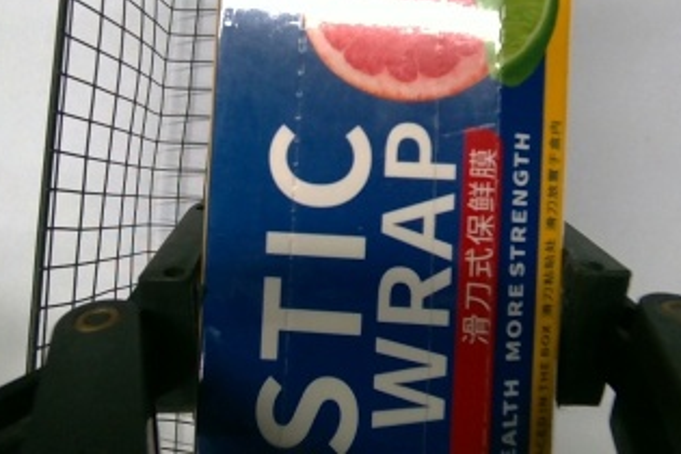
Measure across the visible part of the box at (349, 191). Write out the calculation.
True span ≈ 4.4 cm
Edges: (208, 186), (560, 200)
Span in pixels = √((560 − 208)² + (200 − 186)²) = 352 px
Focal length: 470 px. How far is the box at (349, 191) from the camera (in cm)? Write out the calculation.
Depth = focal length × true span ÷ span in pixels = 470 × 4.4 ÷ 352 = 5.9 cm
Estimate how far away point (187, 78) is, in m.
0.227
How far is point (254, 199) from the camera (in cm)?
5.8
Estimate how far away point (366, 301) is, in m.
0.058
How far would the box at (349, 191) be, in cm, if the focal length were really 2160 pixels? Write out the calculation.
Depth = focal length × true span ÷ span in pixels = 2160 × 4.4 ÷ 352 = 27.0 cm
